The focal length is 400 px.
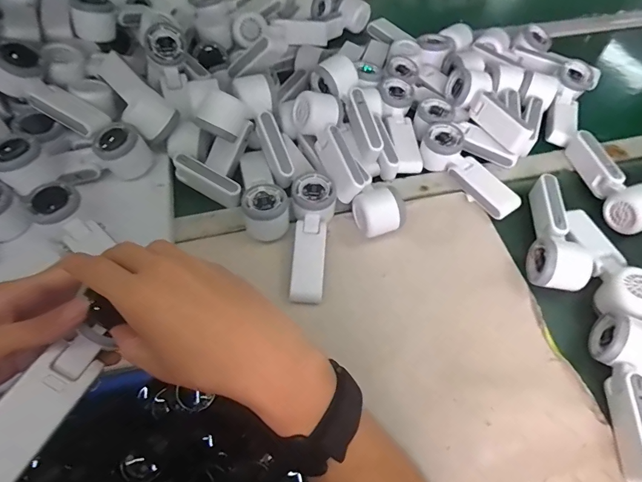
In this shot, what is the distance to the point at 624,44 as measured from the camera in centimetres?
169.7

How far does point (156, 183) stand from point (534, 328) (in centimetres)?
51.4

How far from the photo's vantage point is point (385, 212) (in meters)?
0.511

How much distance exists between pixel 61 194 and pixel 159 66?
262 mm

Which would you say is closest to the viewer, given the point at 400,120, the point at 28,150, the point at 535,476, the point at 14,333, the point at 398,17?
the point at 14,333

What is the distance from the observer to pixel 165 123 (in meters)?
0.552

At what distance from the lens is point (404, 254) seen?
1.752 feet

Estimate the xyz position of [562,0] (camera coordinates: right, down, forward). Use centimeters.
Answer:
(78.1, -77.9, 130.7)

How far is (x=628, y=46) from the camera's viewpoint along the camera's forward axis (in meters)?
1.681

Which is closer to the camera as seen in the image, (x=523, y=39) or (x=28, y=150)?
(x=28, y=150)

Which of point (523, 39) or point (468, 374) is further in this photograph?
point (523, 39)

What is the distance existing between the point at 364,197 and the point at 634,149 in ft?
1.529

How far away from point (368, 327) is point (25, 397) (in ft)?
1.091

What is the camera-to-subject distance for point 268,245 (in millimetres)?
529

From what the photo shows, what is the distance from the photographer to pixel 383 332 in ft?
1.584

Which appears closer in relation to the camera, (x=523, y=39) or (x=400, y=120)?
(x=400, y=120)

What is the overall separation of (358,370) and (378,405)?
4.2 centimetres

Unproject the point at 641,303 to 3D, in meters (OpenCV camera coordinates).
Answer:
(0.354, 0.069, 0.447)

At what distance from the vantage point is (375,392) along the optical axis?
0.444 metres

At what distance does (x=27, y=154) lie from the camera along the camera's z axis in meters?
0.460

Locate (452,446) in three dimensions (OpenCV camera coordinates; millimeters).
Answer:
(134, 209, 410)

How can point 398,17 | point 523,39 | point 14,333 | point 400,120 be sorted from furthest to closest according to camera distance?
point 398,17
point 523,39
point 400,120
point 14,333

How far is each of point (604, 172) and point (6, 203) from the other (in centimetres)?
76.4
